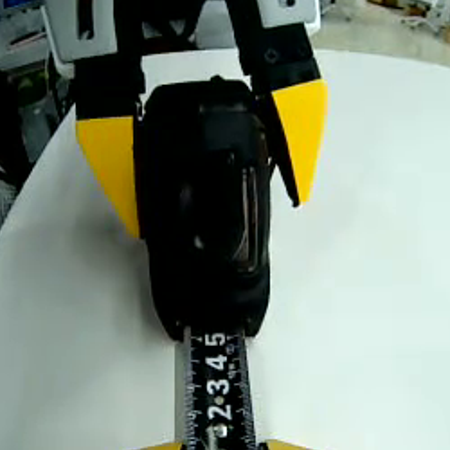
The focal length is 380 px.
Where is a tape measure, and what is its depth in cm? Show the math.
Pixel: (216, 391)
Opposite edges: (186, 405), (251, 401)
Size in pixels = √((251 - 186)² + (405 - 401)²) = 65 px
Real size ≈ 2.2 cm
Distance = focal length × real size / size in pixels = 380 × 2.2 / 65 = 12.9 cm
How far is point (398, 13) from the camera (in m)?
3.166
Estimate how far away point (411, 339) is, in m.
0.155
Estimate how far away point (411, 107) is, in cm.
31.0
